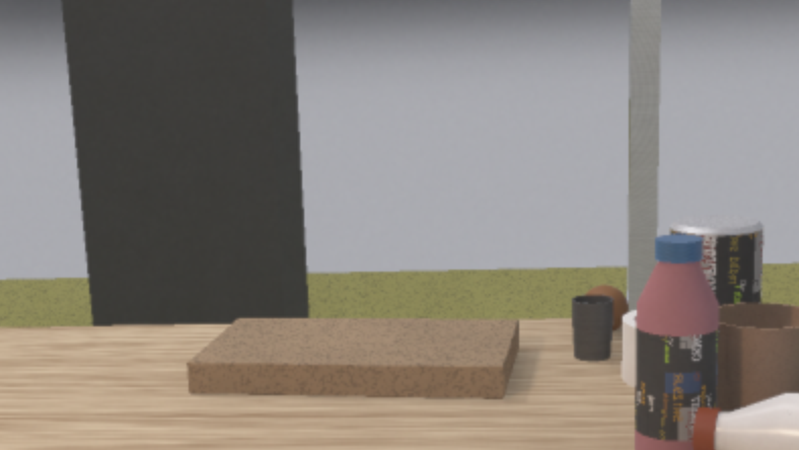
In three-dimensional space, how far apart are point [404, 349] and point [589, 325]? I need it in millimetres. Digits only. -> 157
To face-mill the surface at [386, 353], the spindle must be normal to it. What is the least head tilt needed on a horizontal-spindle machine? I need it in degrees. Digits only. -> 90
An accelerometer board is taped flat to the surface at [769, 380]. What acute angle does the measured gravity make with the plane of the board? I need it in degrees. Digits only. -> 3
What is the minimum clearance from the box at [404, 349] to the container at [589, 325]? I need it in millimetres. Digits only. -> 47
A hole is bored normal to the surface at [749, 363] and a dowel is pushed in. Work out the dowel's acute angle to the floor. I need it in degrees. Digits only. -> 3
